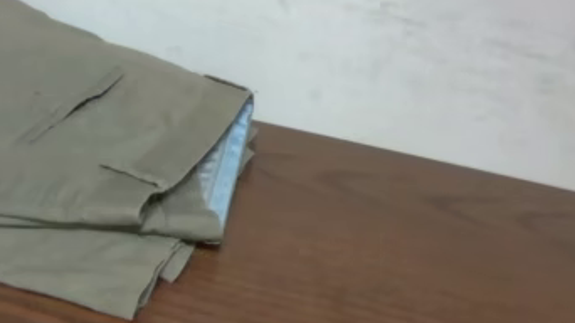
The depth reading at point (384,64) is 23 inches.
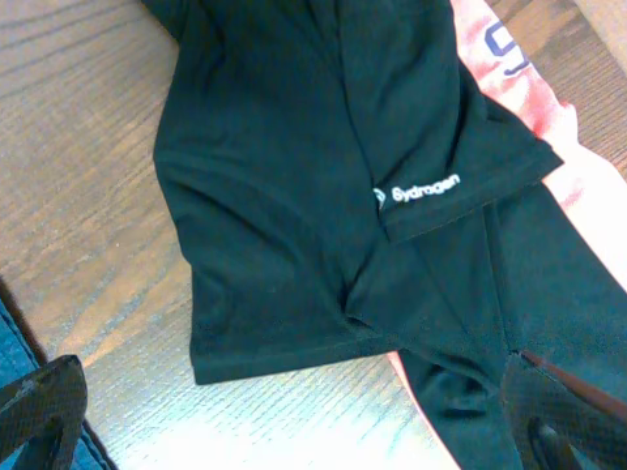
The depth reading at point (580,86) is 14 inches.
